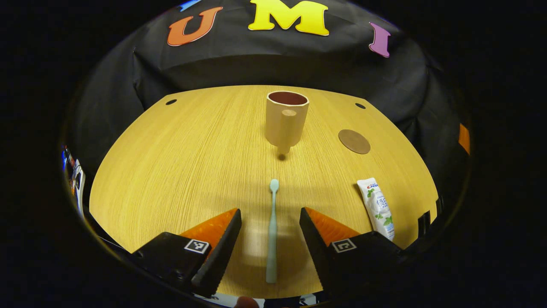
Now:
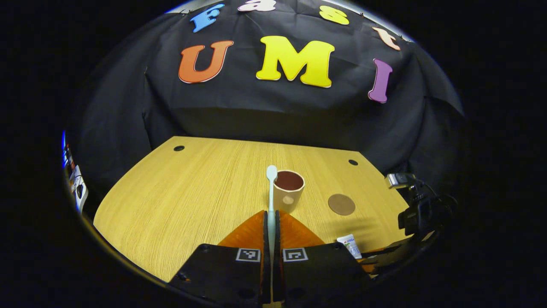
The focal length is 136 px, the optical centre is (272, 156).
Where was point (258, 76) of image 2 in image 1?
[250, 27]
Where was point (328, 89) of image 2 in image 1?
[326, 37]
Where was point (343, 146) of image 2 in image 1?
[347, 92]
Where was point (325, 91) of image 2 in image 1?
[323, 38]
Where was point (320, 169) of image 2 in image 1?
[325, 107]
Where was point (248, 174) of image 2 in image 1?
[244, 110]
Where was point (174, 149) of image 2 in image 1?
[166, 103]
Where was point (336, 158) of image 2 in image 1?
[341, 99]
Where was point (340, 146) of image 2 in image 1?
[344, 91]
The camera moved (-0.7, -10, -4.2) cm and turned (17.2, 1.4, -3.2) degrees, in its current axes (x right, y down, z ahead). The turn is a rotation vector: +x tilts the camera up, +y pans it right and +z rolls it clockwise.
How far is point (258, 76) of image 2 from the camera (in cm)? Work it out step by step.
In image 1: (250, 27)
Lens distortion: too large to triangulate
Depth by eye ≈ 50.0 cm
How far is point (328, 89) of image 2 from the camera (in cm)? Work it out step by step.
In image 1: (326, 37)
Lens distortion: too large to triangulate
Depth by eye ≈ 52.0 cm
